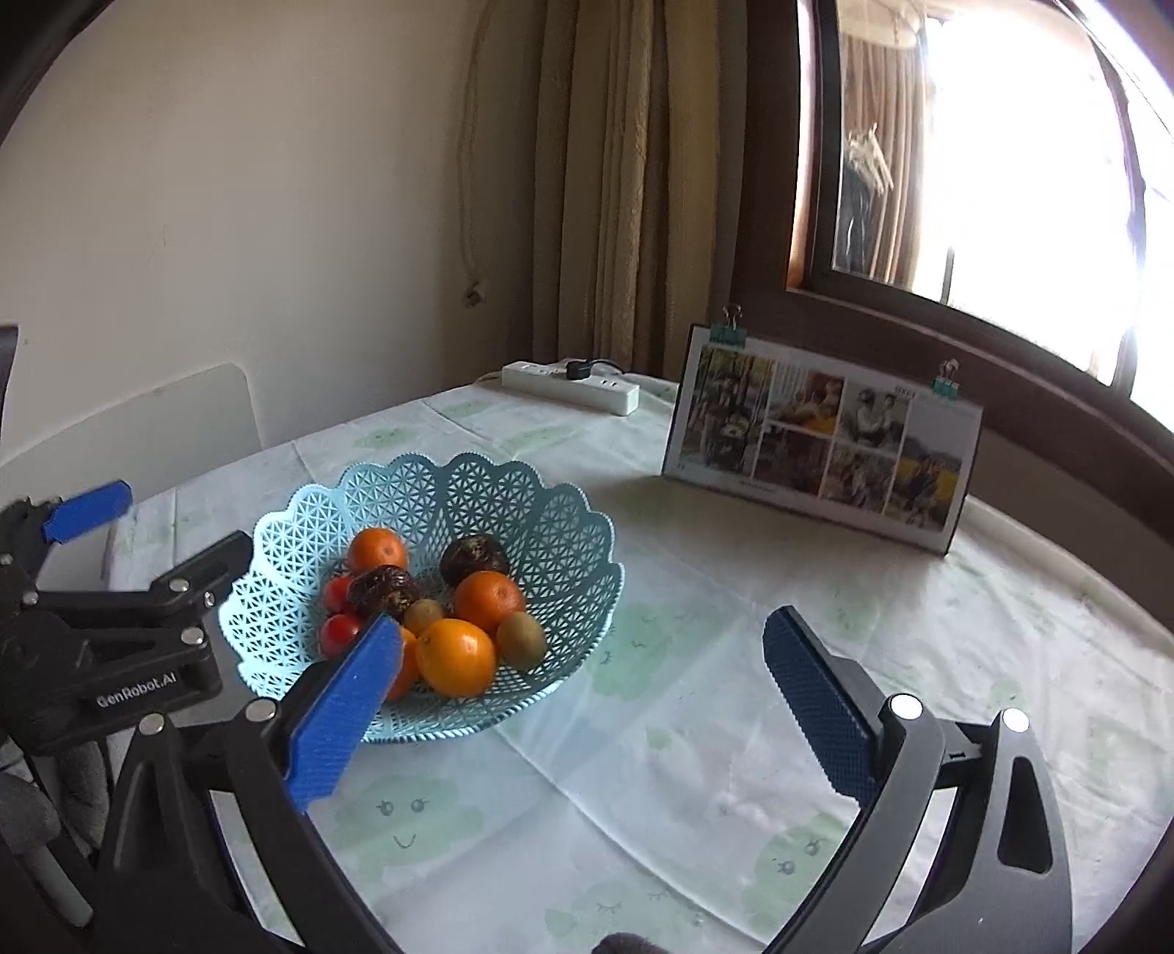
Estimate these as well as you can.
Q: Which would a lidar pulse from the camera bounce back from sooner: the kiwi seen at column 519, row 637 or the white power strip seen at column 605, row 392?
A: the kiwi
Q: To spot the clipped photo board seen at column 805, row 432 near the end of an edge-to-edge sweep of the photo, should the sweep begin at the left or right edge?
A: left
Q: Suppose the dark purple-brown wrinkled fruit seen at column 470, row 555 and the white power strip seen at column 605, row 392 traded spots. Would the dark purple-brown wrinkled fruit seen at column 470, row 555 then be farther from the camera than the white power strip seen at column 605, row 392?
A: yes
